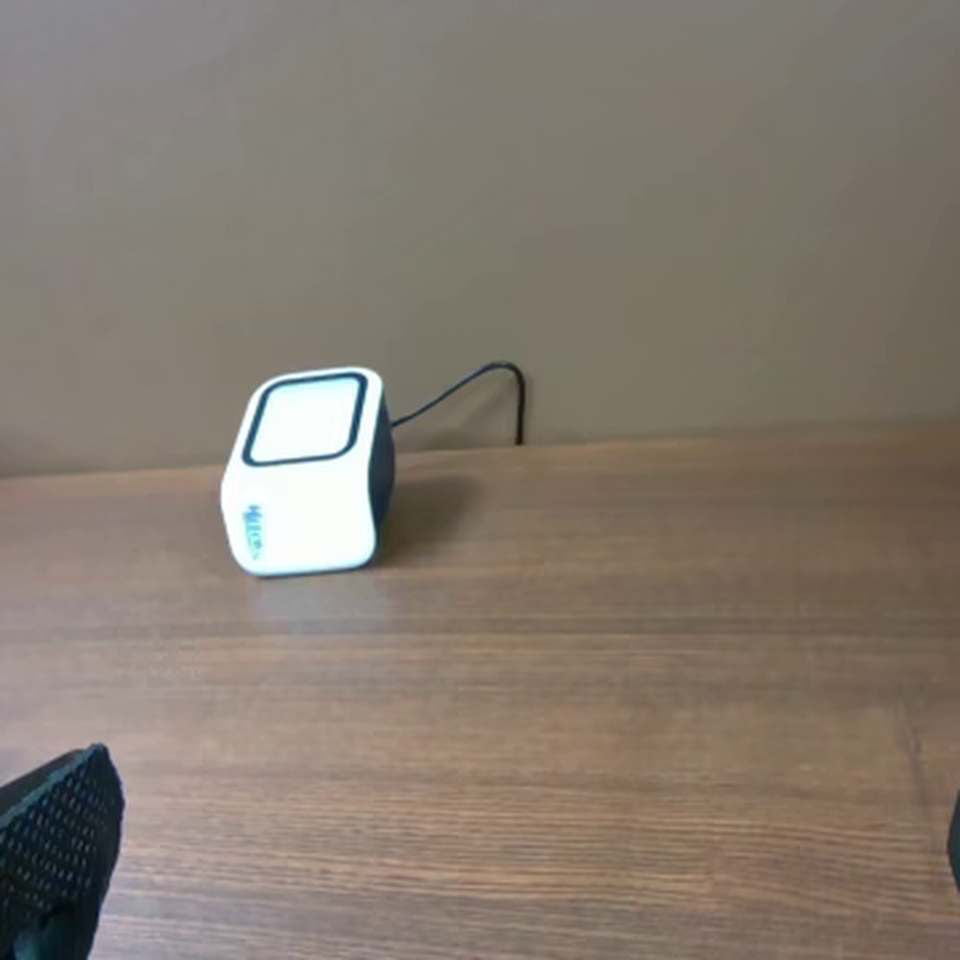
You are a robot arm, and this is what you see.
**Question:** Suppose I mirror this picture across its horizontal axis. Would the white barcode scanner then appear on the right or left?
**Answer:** Left.

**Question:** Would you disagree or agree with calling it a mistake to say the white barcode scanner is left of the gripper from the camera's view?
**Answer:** Disagree.

